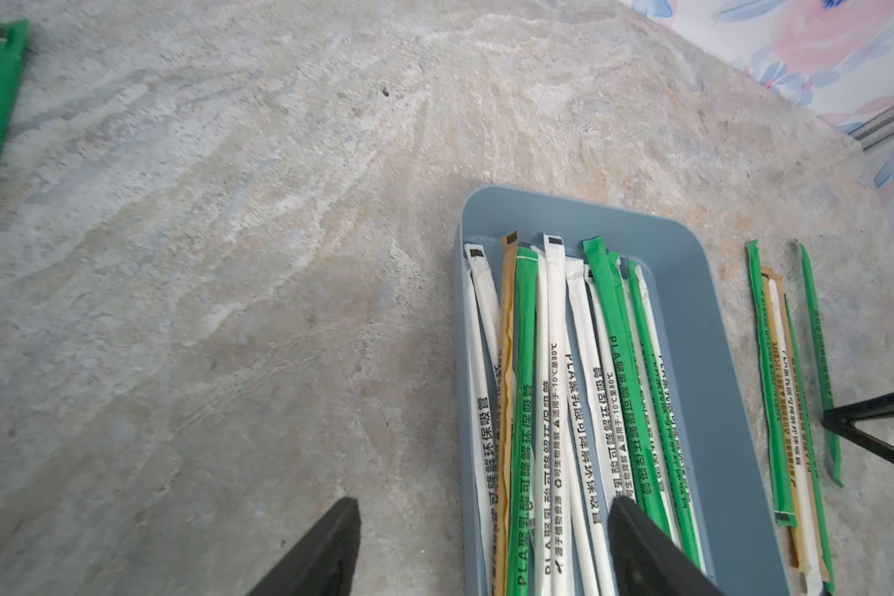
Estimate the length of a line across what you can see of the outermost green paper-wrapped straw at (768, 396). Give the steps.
True size ≈ 22.7 cm
Edge pixels: (747, 244), (786, 526)
Apparent size = √((786 - 747)² + (526 - 244)²) = 285 px
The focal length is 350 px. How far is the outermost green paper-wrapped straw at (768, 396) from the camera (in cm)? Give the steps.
Distance from the camera = focal length · true size / apparent size = 350 · 22.7 / 285 = 27.9 cm
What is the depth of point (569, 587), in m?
0.168
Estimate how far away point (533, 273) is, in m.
0.211
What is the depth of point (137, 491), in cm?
13.4
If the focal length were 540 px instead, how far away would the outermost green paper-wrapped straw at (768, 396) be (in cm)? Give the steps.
Distance from the camera = focal length · true size / apparent size = 540 · 22.7 / 285 = 43.0 cm
